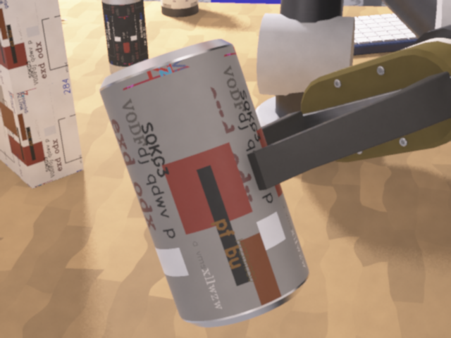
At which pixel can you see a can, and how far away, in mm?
[204, 184], 298 mm

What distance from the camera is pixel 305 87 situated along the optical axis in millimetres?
704

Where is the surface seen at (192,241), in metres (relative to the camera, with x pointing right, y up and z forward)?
(-0.015, -0.032, 0.303)

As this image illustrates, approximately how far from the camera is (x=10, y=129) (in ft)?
2.272

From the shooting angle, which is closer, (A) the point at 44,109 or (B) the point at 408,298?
(B) the point at 408,298

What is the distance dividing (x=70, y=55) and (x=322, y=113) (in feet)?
2.256

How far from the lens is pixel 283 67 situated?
695mm

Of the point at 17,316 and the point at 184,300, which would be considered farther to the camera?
the point at 17,316

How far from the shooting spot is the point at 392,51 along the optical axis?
1.003 metres

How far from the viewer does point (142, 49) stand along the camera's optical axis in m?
0.945

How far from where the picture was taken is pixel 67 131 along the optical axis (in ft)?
2.299

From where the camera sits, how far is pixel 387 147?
0.402 m

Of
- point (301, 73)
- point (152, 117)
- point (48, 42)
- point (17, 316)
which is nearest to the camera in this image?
point (152, 117)

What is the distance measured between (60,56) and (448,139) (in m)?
0.414

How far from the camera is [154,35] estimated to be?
3.608ft

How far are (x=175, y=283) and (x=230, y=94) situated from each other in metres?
0.090

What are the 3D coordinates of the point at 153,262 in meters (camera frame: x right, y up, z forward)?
(-0.061, -0.079, 0.590)

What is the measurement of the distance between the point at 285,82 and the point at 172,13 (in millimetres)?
525
